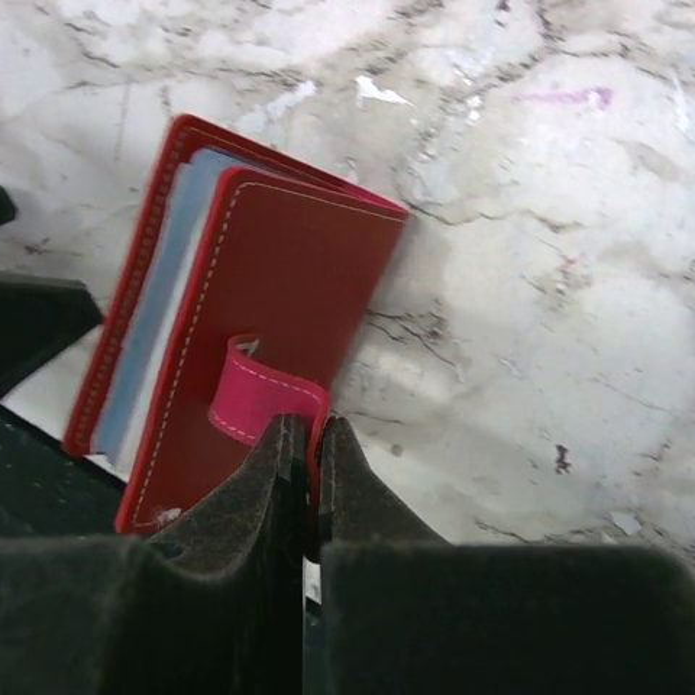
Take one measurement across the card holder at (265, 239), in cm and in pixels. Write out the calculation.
Physical size ~ 7.0 cm
Edges: (110, 308), (331, 383)
Apparent size = sqrt((331 - 110)**2 + (383 - 308)**2) = 233 px
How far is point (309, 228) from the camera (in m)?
0.16
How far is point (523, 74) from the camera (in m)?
0.18
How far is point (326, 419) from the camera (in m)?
0.14
